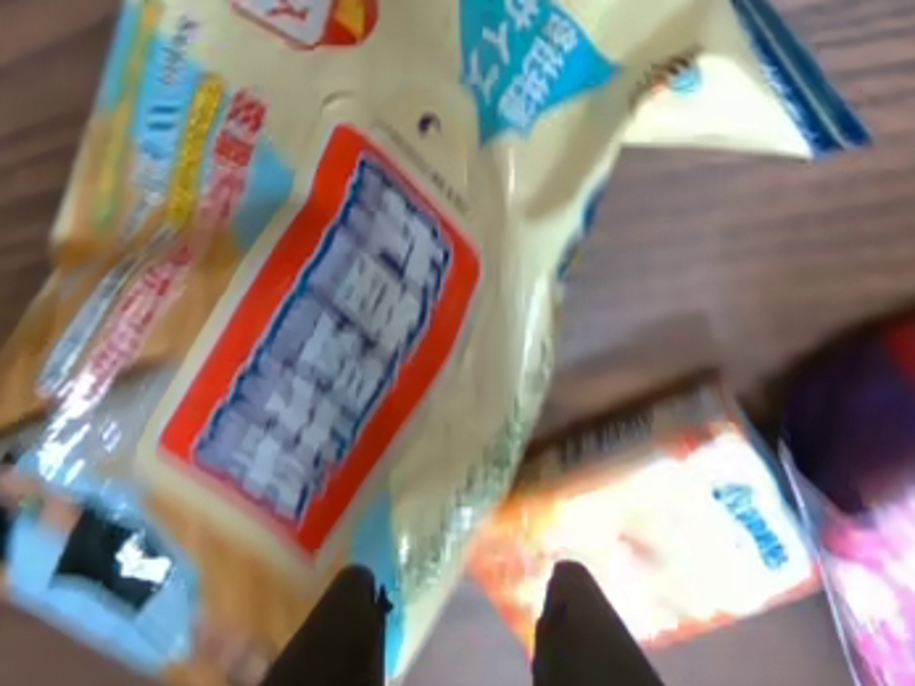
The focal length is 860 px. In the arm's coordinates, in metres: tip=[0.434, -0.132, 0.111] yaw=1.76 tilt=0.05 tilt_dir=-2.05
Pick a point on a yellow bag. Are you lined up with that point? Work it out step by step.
Yellow bag: at (431, 14)
Spot straight below the gripper: (454, 348)
Gap right in the image ≈ -0.006 m
Gap up in the image ≈ 0.056 m
Image right, in the arm's axes = (cos(yaw), sin(yaw)) = (cos(1.76), sin(1.76)) = (-0.188, 0.982)
Image up, in the arm's axes = (-sin(yaw), cos(yaw)) = (-0.982, -0.188)
Move = gap right · image right + gap up · image up = -0.006 · (-0.188, 0.982) + 0.056 · (-0.982, -0.188) = (-0.054, -0.016) m
Goal = tip + move = (0.434, -0.132) + (-0.054, -0.016) = (0.380, -0.148) m
Length of the move = √((-0.054)² + (-0.016)²) = 0.056 m
Lined up (within 0.02 m)? 0.056 ≥ 0.02, so no
